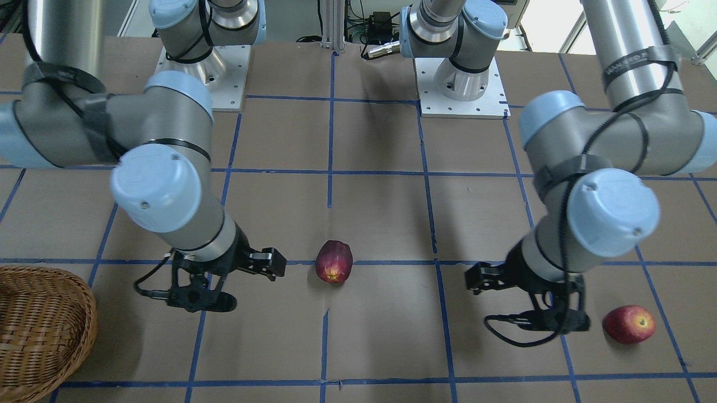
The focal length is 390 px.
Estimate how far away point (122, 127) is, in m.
0.423
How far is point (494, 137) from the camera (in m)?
1.048
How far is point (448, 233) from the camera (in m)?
0.903
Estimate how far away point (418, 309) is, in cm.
80.9
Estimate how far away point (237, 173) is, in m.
0.954
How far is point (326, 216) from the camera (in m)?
0.905
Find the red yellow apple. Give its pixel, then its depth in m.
(625, 324), 0.757 m
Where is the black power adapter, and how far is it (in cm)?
(380, 22), 224.7 cm
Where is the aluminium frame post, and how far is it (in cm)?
(333, 10), 108.5 cm
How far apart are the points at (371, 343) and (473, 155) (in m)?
0.548
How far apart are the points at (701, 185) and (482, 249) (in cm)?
62.3
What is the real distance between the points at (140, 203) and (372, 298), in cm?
55.1
